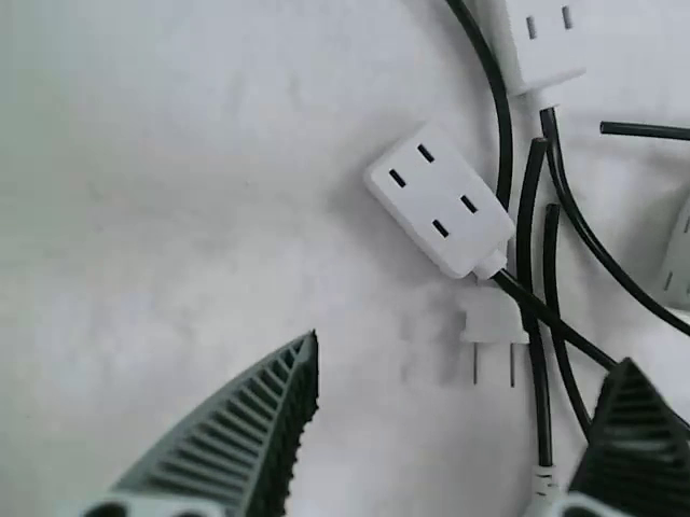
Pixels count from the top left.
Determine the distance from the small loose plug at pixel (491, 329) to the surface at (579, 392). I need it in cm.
approx. 4.6 centimeters
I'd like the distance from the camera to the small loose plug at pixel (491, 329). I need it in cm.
approx. 18.8 centimeters
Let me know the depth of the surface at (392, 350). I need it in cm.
approx. 19.1 centimeters
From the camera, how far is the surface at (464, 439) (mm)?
approx. 196 millimeters
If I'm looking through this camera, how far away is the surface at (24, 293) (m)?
approx. 0.183 meters
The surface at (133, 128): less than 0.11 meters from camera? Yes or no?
no
